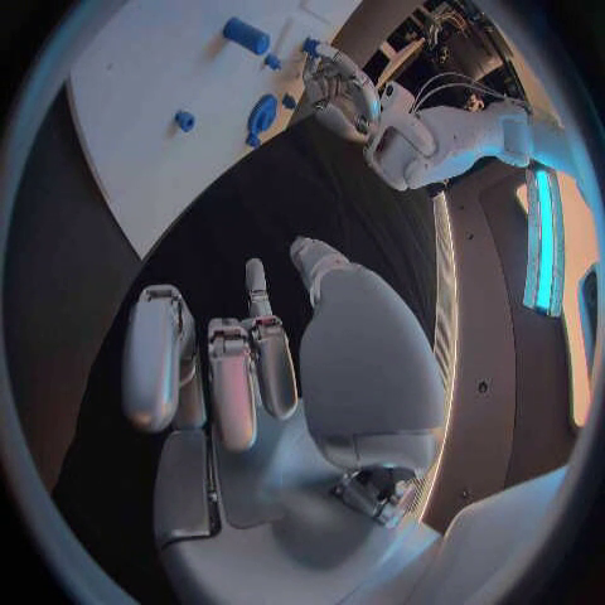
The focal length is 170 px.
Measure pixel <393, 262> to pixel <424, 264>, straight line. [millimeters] Approximately 696 millimeters.
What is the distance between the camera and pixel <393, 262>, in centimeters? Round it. Depth: 120 centimeters.
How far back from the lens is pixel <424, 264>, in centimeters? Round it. I'd estimate 152 centimeters.
